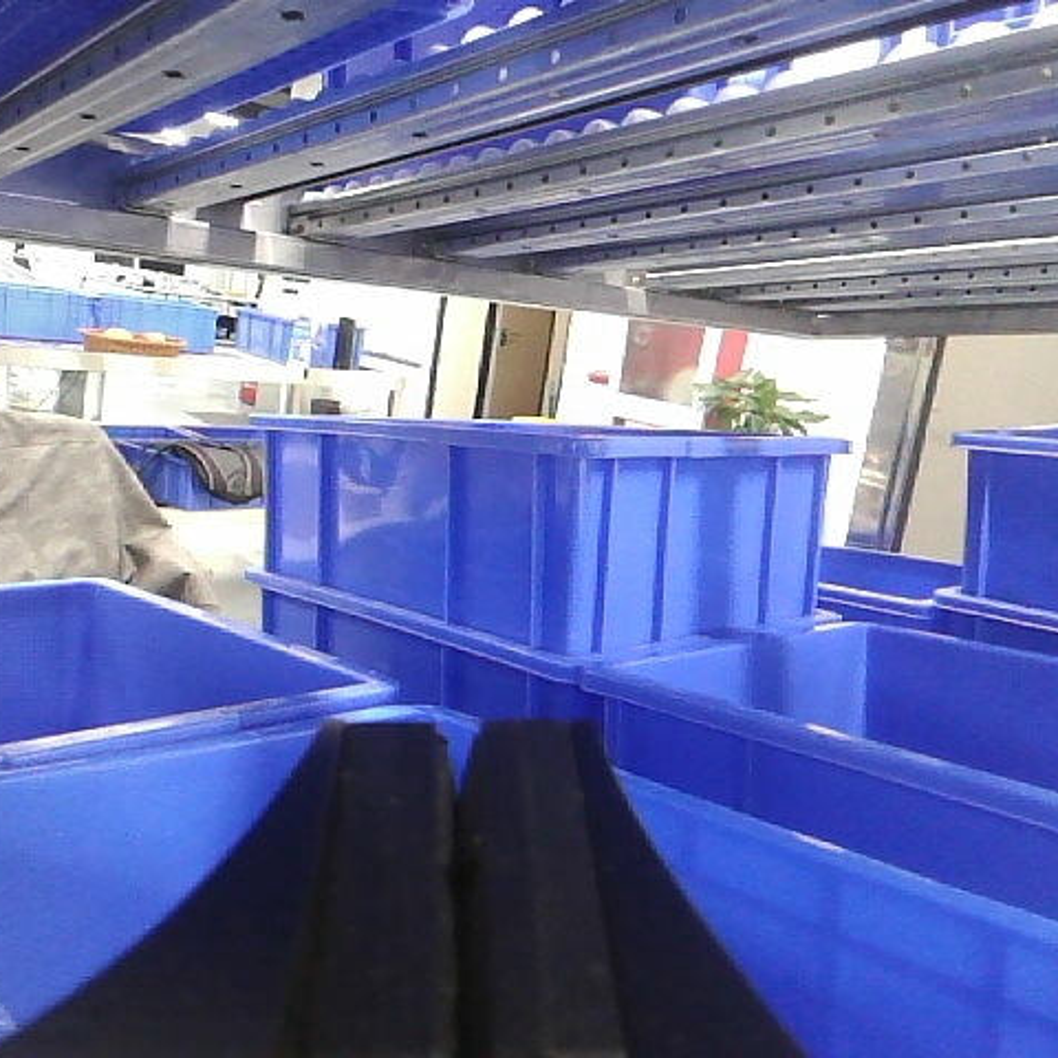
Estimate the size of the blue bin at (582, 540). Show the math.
Actual span ≈ 48.6 cm
Edge pixels: (269, 524), (817, 552)
Apparent span = √((817 − 269)² + (552 − 524)²) = 549 px
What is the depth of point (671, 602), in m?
0.805
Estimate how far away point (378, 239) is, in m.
1.011
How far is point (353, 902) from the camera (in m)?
0.084
